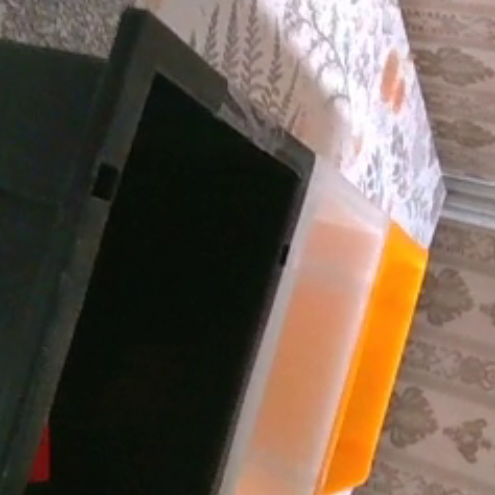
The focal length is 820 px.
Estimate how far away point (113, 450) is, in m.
0.275
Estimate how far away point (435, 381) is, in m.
0.896
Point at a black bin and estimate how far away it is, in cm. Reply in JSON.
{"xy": [57, 230], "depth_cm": 16.6}
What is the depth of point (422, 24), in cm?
62.8
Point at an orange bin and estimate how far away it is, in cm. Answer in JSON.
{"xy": [399, 274], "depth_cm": 46.8}
